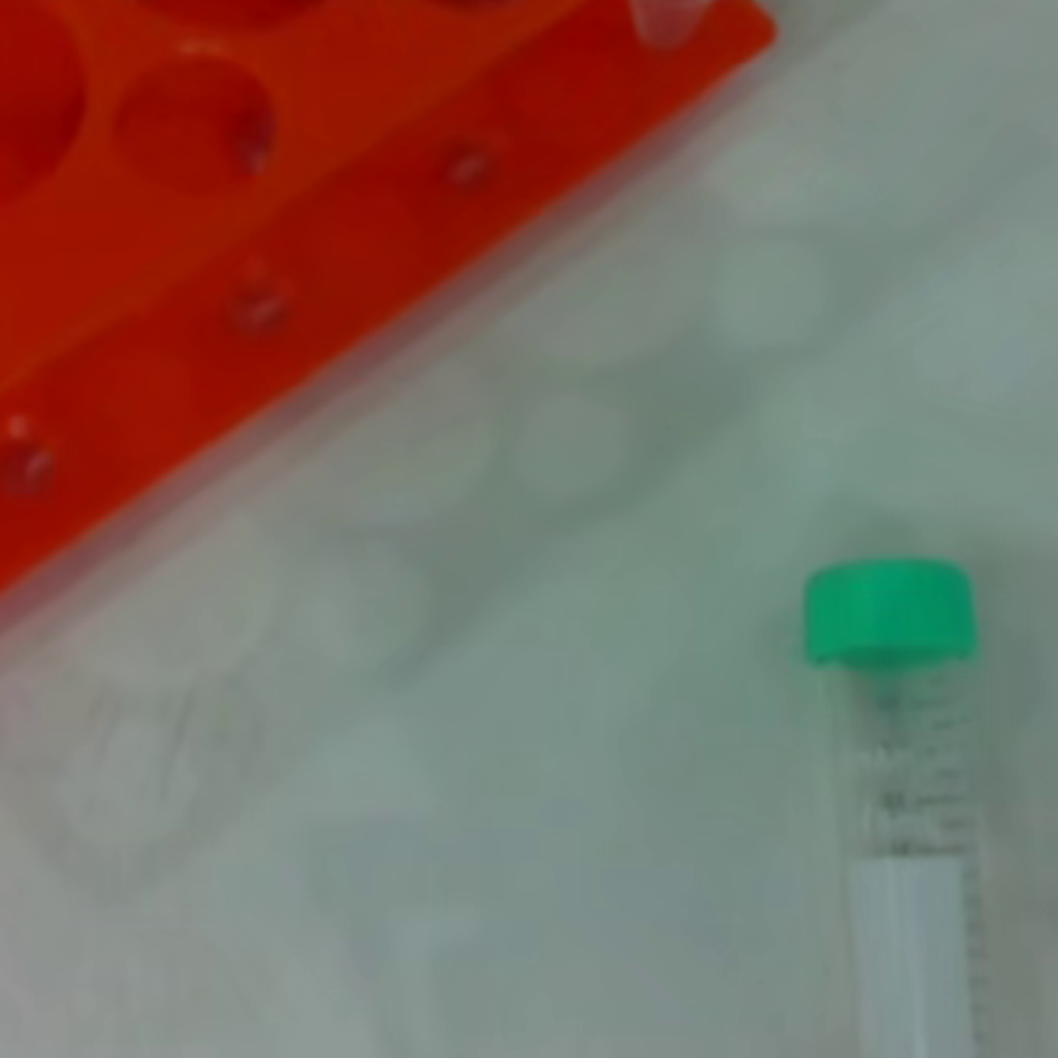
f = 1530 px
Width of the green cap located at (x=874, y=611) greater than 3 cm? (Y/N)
N
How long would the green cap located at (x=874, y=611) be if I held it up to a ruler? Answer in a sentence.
I'd guess 2.0 cm.
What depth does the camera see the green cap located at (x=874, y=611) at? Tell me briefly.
About 18.3 cm.
